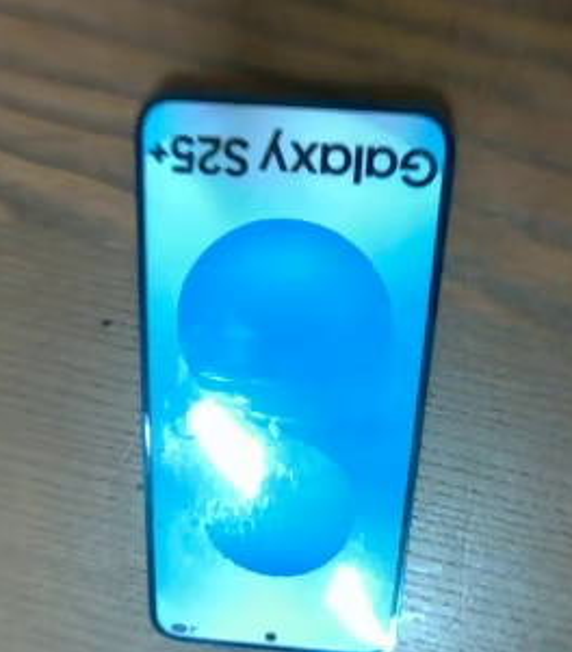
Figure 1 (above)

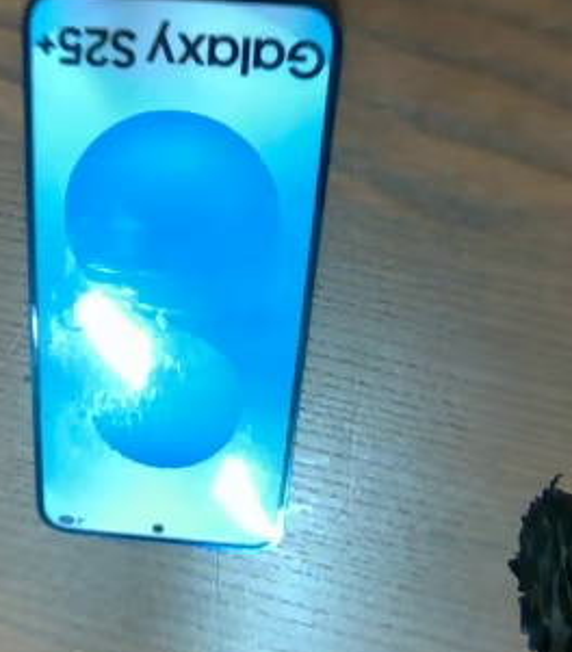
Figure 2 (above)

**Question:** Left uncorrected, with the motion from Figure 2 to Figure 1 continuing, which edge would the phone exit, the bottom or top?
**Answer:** bottom

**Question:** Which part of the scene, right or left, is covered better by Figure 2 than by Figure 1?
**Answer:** right

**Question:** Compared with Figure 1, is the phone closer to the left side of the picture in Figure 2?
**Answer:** yes

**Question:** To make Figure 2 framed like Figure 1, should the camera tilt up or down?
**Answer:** up

